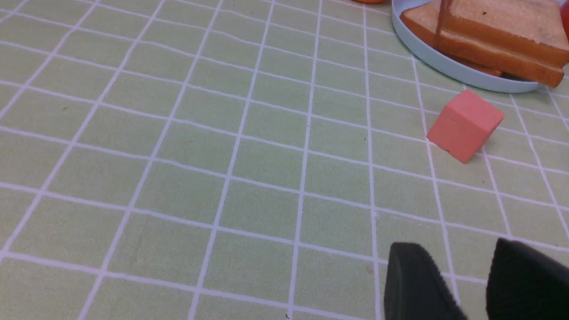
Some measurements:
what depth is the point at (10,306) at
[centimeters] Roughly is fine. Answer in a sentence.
The estimated depth of the point at (10,306) from the camera is 19 cm.
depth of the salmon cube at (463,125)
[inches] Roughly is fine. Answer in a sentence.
The salmon cube at (463,125) sits 12 in from the camera.
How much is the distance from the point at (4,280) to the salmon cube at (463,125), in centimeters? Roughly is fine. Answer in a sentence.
The vector from the point at (4,280) to the salmon cube at (463,125) has a length of 28 cm.
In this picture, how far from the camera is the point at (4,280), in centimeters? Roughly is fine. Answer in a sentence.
Seen from the camera, the point at (4,280) lies at a depth of 20 cm.
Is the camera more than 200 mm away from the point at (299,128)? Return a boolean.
true
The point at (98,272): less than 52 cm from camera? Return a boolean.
true
